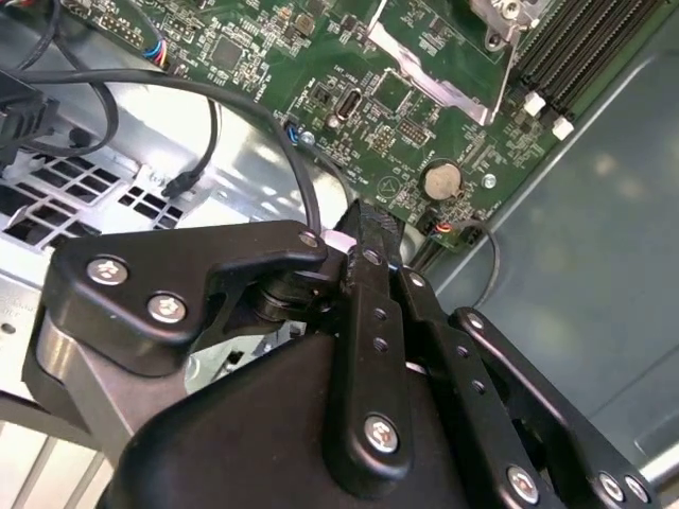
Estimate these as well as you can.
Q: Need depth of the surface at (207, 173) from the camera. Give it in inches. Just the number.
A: 9.2
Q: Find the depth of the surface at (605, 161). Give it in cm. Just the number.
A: 19.3
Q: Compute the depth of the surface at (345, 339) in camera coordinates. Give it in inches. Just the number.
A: 3.4
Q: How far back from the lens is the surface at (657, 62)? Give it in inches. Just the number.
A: 7.6
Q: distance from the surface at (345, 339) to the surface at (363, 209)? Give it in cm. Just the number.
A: 8.7
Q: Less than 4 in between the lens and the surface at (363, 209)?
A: no
